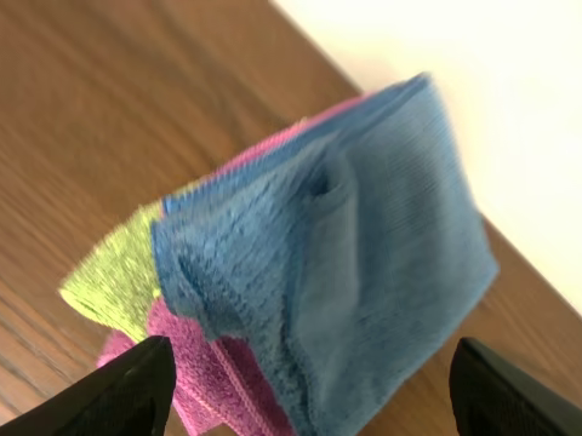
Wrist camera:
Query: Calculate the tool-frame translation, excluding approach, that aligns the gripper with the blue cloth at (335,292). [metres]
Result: Right 0.011 m, down 0.028 m.
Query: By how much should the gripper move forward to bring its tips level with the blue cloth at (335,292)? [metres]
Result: 0.064 m.
